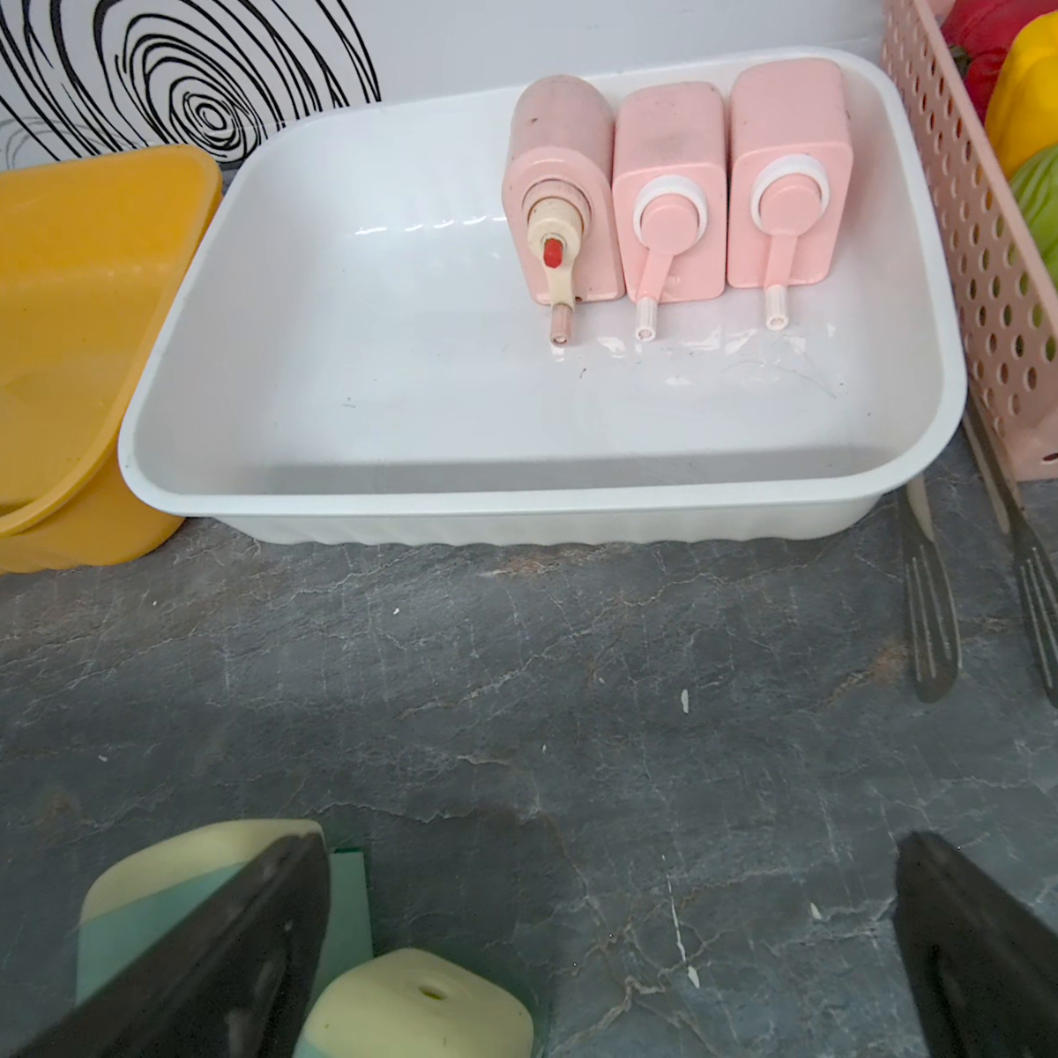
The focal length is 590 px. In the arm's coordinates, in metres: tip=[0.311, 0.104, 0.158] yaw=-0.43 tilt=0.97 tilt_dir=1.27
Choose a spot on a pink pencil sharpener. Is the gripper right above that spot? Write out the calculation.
Pink pencil sharpener: pixel (558, 200)
Spot straight below the gripper: (680, 865)
Error right in the picture ≈ -0.038 m
Error up in the picture ≈ 0.256 m
Picture right, in the arm's axes = (cos(yaw), sin(yaw)) = (cos(-0.43), sin(-0.43)) = (0.909, -0.417)
Picture up, in the arm's axes = (-sin(yaw), cos(yaw)) = (0.417, 0.909)
Move = error right * picture right + error up * picture up = -0.038 * (0.909, -0.417) + 0.256 * (0.417, 0.909) = (0.072, 0.249) m
New position = tip + move = (0.311, 0.104) + (0.072, 0.249) = (0.383, 0.353) m
Length of the move = sqrt(0.072^2 + 0.249^2) = 0.259 m
Lined up (within 0.02 m)? 0.259 >= 0.02, so no
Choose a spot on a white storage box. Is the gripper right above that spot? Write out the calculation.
White storage box: pixel (358, 398)
Spot straight below the gripper: (680, 865)
Error right in the picture ≈ -0.174 m
Error up in the picture ≈ 0.221 m
Picture right, in the arm's axes = (cos(yaw), sin(yaw)) = (cos(-0.43), sin(-0.43)) = (0.909, -0.417)
Picture up, in the arm's axes = (-sin(yaw), cos(yaw)) = (0.417, 0.909)
Move = error right * picture right + error up * picture up = -0.174 * (0.909, -0.417) + 0.221 * (0.417, 0.909) = (-0.066, 0.273) m
New position = tip + move = (0.311, 0.104) + (-0.066, 0.273) = (0.245, 0.377) m
Length of the move = sqrt((-0.066)^2 + 0.273^2) = 0.281 m
Lined up (within 0.02 m)? 0.281 >= 0.02, so no
